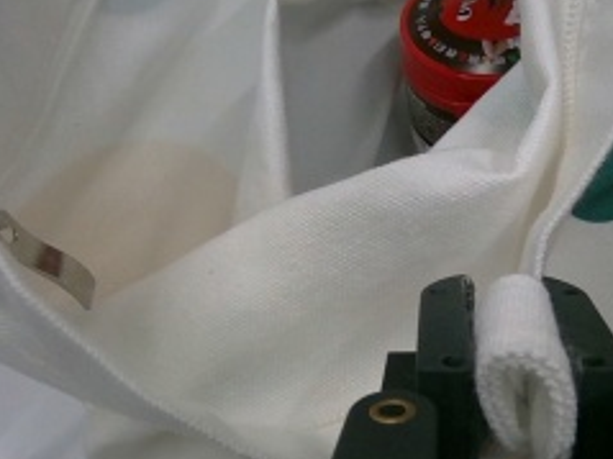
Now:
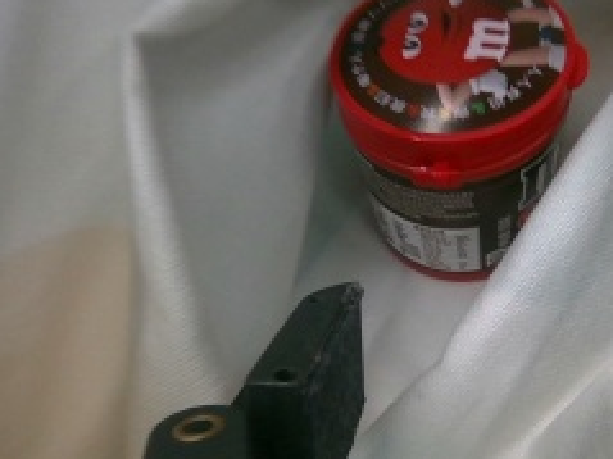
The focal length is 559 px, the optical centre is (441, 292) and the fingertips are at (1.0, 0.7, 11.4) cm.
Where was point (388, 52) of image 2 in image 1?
[446, 16]
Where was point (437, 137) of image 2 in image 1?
[478, 76]
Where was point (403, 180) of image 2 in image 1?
[447, 115]
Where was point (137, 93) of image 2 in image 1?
[273, 29]
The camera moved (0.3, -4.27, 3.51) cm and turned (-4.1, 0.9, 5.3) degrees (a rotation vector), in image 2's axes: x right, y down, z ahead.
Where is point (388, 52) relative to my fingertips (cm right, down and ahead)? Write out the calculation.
Match in image 1: (446, 16)
Lens distortion: small
With the camera's turn undone = (446, 16) rotated by (4.1, -0.9, -5.3) degrees = (409, -35)
Parallax in y = -35 - 52 = -87 px
Pixels from centre = -35 - 292 = -327 px
Depth = (focal length * move down - pixels from centre * move ahead) / parallax = (559 * (-4.27) - (-327) * 3.51) / (-87) = (-2386.93 - (-1147.77)) / (-87) = -1239.16 / (-87) = 14.2 cm
Right of the camera = (x - centre x) * depth / focal length = (388 - 441) * 14.2 / 559 = -1.3 cm
Down from the camera = (y - centre y) * depth / focal length = (52 - 292) * 14.2 / 559 = -6.1 cm
From the fingertips = (right, down, depth) - fingertips = (-1.3, -6.1, 14.2) - (1.0, 0.7, 11.4) = (-2.3, -6.8, 2.8) cm
Would closing now pinch that exact spot? no
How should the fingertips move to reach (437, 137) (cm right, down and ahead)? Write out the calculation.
Match in image 1: (478, 76)
Lens distortion: small
With the camera's turn undone = (478, 76) rotated by (4.1, -0.9, -5.3) degrees = (448, 27)
Parallax in y = 27 - 137 = -110 px
Pixels from centre = 27 - 292 = -265 px
Depth = (focal length * move down - pixels from centre * move ahead) / parallax = (559 * (-4.27) - (-265) * 3.51) / (-110) = (-2386.93 - (-930.15)) / (-110) = -1456.78 / (-110) = 13.2 cm
Right of the camera = (x - centre x) * depth / focal length = (437 - 441) * 13.2 / 559 = -0.1 cm
Down from the camera = (y - centre y) * depth / focal length = (137 - 292) * 13.2 / 559 = -3.7 cm
From the fingertips = (right, down, depth) - fingertips = (-0.1, -3.7, 13.2) - (1.0, 0.7, 11.4) = (-1.1, -4.4, 1.8) cm
Would closing now pinch that exact spot? no
